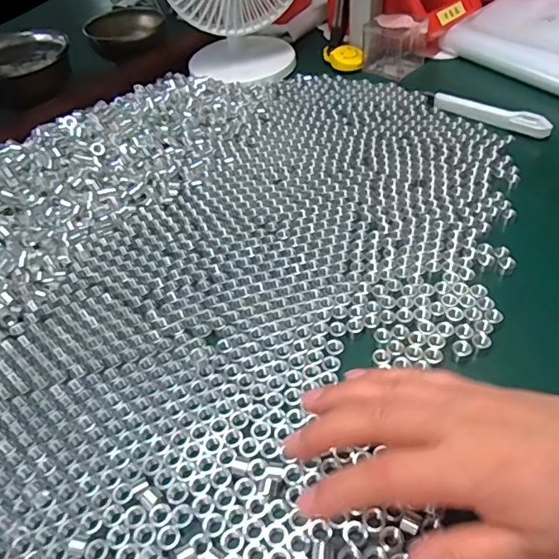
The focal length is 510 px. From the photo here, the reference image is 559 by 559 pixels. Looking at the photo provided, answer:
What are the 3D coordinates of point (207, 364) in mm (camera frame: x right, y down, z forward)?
(-48, 57, 338)

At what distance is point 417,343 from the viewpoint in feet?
1.09

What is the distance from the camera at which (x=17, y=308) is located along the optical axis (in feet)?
1.27

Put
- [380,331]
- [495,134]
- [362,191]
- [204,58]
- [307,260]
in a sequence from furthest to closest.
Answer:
[204,58], [495,134], [362,191], [307,260], [380,331]

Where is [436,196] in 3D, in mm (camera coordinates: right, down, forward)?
(135, -71, 435)

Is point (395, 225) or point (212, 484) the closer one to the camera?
point (212, 484)

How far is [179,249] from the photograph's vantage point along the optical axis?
42.2 centimetres

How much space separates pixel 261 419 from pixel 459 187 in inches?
10.66

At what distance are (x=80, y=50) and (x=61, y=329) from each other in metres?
0.48

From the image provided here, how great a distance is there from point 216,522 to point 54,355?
170 millimetres

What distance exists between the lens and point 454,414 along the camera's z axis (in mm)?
222

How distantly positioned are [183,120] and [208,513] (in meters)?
0.41

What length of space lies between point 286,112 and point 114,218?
23.3cm

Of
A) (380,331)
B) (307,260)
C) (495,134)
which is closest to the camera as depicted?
(380,331)

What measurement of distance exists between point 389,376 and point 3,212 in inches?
13.68

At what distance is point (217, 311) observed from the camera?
0.37m

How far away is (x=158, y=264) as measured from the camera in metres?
0.41

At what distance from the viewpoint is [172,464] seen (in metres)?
0.29

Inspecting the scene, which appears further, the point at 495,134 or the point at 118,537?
the point at 495,134

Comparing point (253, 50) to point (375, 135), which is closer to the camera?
point (375, 135)

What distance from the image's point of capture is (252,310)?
0.37 m

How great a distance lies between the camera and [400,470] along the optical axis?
213 mm

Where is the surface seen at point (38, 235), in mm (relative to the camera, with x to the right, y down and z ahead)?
(-203, -37, 429)
